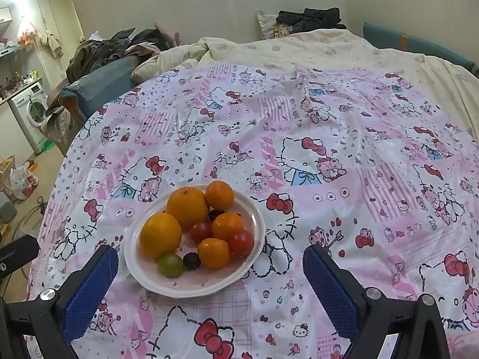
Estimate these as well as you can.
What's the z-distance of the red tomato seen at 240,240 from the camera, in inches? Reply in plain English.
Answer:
The camera sees the red tomato seen at 240,240 at a depth of 10.3 in.
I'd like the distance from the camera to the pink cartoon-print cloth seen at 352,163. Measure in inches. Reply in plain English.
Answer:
The pink cartoon-print cloth seen at 352,163 appears at a camera distance of 12.7 in.
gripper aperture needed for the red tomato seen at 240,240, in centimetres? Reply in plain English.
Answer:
The red tomato seen at 240,240 is approximately 3.0 cm in width.
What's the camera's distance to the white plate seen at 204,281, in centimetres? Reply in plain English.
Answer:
From where the picture was taken, the white plate seen at 204,281 is about 26.1 cm away.
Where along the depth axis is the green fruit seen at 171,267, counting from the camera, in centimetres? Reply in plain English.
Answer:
The distance from the camera to the green fruit seen at 171,267 is 27.2 cm.
